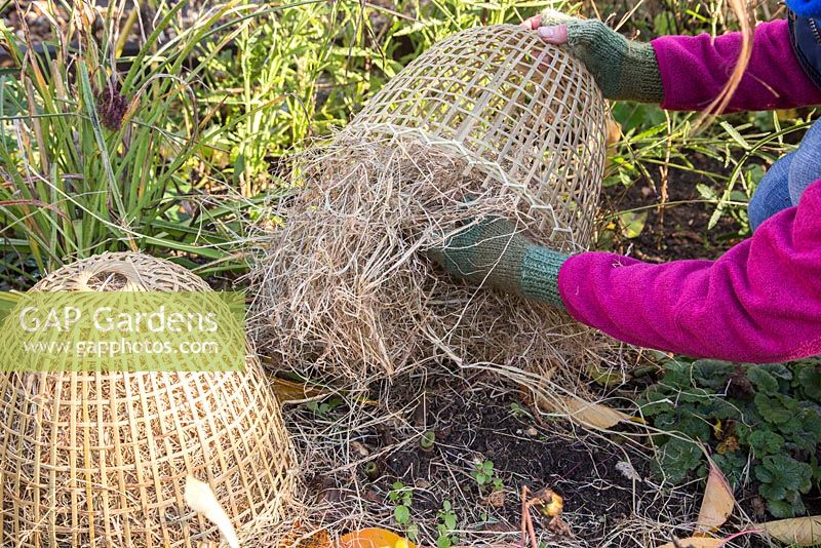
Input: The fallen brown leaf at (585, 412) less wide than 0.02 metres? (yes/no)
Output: No
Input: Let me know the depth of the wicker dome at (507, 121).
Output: About 1.6 metres
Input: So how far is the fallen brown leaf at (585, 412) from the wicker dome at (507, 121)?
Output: About 0.4 metres
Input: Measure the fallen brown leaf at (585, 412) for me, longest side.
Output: About 0.1 metres
